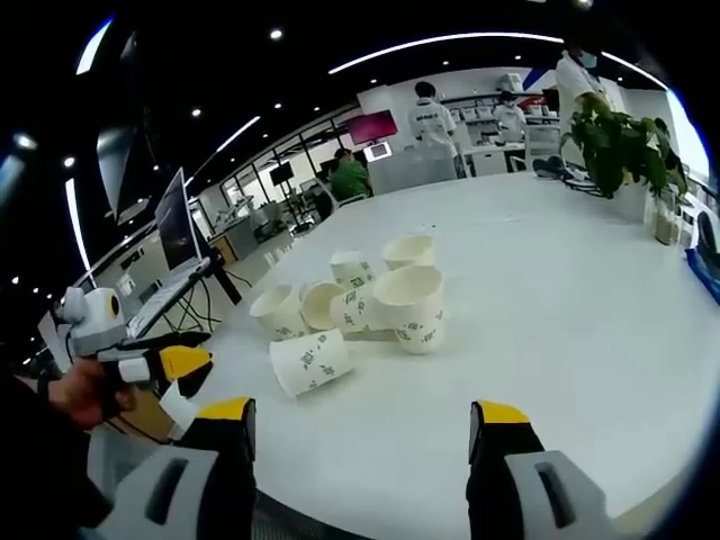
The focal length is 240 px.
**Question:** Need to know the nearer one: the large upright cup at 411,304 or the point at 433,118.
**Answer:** large upright cup at 411,304

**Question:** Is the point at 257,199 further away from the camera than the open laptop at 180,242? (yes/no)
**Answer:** yes

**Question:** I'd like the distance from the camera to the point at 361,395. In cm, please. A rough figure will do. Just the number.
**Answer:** 25

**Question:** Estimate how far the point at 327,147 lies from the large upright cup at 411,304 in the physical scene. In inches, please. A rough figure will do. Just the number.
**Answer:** 228

